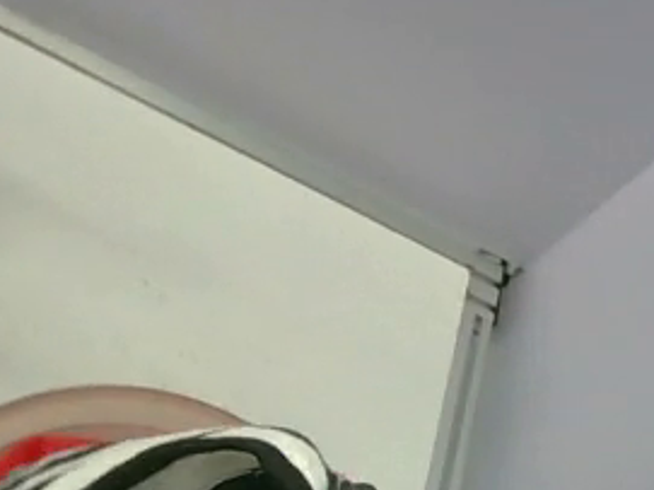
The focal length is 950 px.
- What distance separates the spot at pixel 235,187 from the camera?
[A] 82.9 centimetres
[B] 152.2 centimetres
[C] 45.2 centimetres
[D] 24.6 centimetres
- [A]
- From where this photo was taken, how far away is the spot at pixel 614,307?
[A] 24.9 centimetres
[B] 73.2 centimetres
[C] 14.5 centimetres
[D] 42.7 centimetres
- [B]
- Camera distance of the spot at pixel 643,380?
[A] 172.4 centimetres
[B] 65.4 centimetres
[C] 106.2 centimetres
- [B]
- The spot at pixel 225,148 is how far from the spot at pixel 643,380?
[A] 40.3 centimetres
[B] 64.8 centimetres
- [A]
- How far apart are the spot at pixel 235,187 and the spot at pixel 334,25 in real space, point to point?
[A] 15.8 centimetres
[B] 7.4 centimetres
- [A]
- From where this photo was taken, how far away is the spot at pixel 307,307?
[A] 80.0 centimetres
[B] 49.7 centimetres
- [A]
